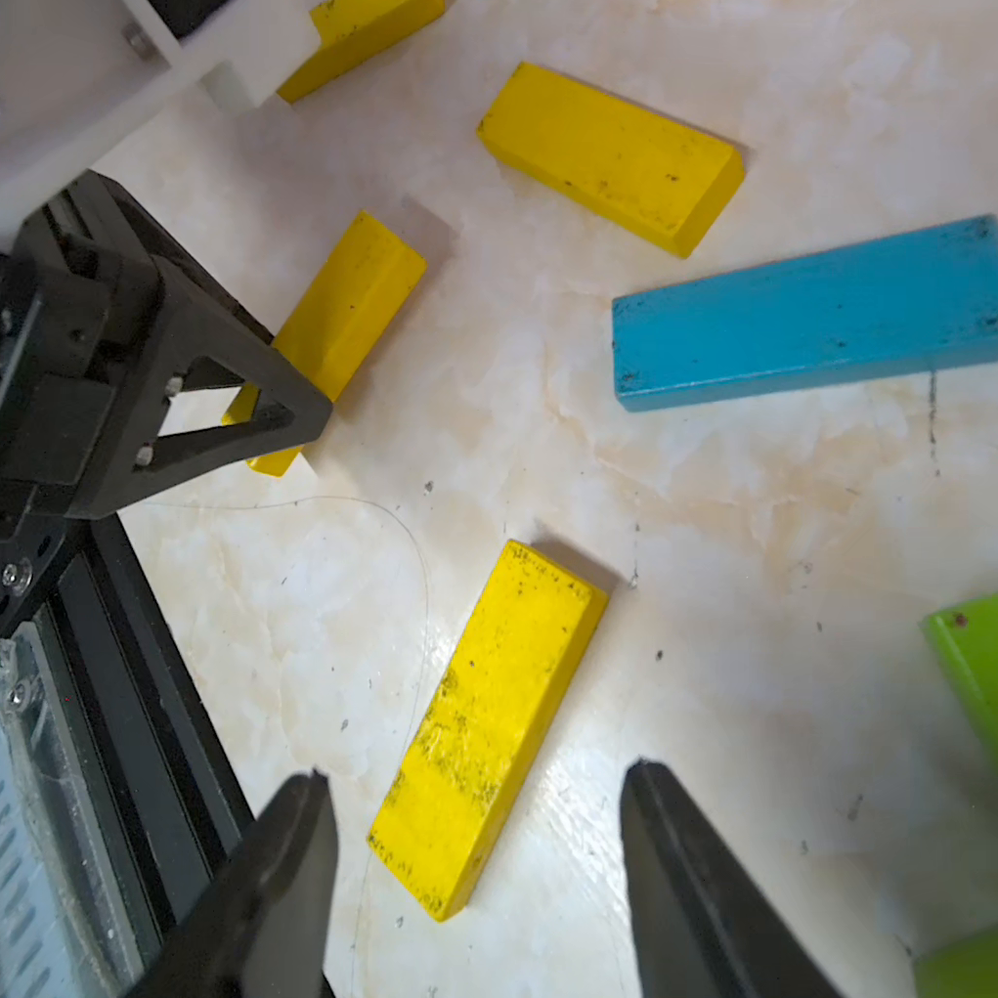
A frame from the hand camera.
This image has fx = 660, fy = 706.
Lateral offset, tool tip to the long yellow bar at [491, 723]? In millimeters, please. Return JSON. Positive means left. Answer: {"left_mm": -3}
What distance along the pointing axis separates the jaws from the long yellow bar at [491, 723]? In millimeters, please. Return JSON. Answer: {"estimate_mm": 65}
